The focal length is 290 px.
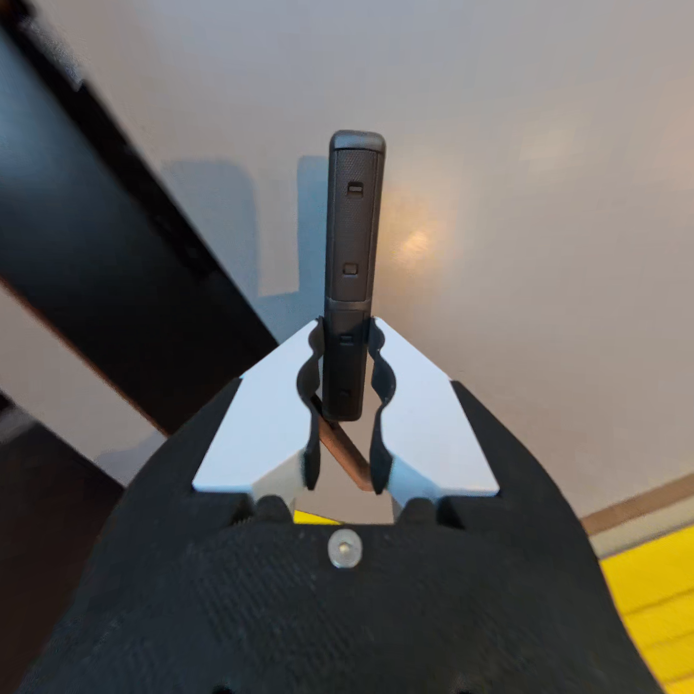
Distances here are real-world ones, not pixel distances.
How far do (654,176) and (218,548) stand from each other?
0.282 metres

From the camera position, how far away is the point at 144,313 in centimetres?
18.4

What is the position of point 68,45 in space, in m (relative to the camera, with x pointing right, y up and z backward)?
(-0.128, 0.138, -0.134)

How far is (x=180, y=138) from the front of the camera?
0.150 m

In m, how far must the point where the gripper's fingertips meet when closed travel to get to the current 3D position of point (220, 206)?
0.097

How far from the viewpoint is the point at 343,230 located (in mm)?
118

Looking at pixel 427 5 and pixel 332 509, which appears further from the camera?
pixel 332 509

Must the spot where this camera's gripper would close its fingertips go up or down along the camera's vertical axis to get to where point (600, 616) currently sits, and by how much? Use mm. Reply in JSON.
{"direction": "down", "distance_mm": 57}

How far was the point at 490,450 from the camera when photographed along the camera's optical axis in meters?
0.071

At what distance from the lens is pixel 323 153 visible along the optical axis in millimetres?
158

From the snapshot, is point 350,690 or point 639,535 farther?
point 639,535

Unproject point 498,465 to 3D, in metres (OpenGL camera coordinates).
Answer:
(0.035, -0.028, -0.068)

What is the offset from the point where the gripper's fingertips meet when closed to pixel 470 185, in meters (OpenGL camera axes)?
(0.073, 0.082, -0.021)

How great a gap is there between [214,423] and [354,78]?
6.87 inches

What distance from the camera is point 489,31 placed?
0.480 ft

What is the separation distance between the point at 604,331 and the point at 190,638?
0.282 metres

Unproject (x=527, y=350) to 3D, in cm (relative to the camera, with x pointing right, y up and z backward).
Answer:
(13.7, -0.3, -22.0)

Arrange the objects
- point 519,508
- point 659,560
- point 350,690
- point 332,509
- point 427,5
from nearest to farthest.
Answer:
1. point 350,690
2. point 519,508
3. point 427,5
4. point 332,509
5. point 659,560

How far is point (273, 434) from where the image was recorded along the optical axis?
7.5 cm

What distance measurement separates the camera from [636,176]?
0.583 feet

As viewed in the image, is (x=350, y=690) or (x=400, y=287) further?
(x=400, y=287)

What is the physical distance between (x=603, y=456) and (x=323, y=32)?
371 mm

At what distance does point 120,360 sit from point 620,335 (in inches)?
14.09

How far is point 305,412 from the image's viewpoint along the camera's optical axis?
3.20 inches

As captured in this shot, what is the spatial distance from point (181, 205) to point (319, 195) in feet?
0.252

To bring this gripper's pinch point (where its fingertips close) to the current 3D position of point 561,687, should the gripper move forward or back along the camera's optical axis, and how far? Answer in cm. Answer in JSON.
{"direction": "back", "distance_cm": 11.6}

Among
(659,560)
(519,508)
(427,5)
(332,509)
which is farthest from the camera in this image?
(659,560)
